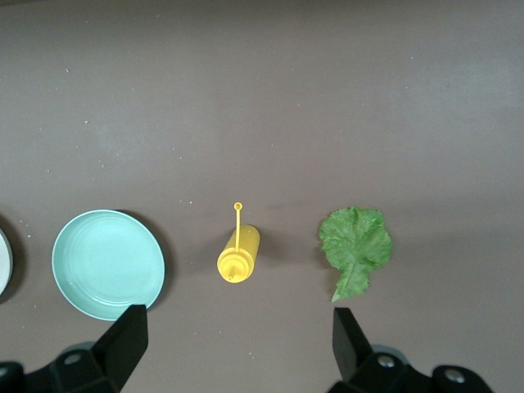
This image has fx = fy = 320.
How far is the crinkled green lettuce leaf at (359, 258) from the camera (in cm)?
55.5
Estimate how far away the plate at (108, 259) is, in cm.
56.9
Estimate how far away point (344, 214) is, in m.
0.532
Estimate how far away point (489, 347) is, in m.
0.551
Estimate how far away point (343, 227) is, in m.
0.532
